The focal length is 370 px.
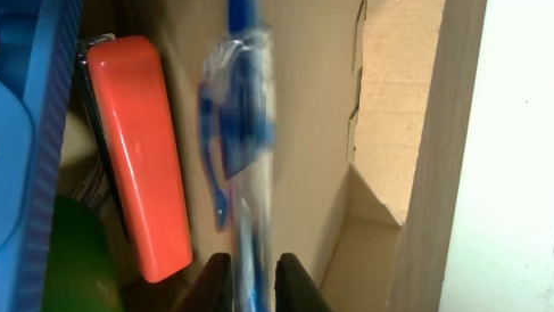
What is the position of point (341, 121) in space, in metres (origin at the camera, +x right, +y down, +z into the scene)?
(0.035, -0.019, 0.201)

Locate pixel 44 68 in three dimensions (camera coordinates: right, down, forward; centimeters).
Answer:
(-5.9, -2.2, 9.0)

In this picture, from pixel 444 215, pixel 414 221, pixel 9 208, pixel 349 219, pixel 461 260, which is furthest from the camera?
pixel 461 260

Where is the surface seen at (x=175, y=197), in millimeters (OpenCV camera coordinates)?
(-38, 16, 139)

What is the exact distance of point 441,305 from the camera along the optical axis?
642 millimetres

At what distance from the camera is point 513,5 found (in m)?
0.35

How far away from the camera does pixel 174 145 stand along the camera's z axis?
0.13 meters

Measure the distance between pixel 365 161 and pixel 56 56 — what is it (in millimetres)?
192

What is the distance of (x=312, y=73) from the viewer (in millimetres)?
142

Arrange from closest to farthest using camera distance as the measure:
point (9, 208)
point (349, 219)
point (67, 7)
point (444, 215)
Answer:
point (9, 208) < point (67, 7) < point (349, 219) < point (444, 215)

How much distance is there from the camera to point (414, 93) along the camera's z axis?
8.25 inches

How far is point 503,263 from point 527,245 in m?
0.05

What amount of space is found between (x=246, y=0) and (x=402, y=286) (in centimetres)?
49.0

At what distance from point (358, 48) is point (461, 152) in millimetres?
321

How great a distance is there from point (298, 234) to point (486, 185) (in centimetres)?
39.5

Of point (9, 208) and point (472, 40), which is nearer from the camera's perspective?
point (9, 208)

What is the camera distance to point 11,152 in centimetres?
8.1

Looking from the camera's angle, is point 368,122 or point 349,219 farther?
point 349,219

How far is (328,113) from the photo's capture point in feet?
0.57

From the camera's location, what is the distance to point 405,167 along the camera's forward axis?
0.23 metres

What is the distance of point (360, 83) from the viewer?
22.3cm

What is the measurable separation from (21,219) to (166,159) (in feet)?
0.18

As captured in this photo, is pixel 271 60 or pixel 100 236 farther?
pixel 100 236
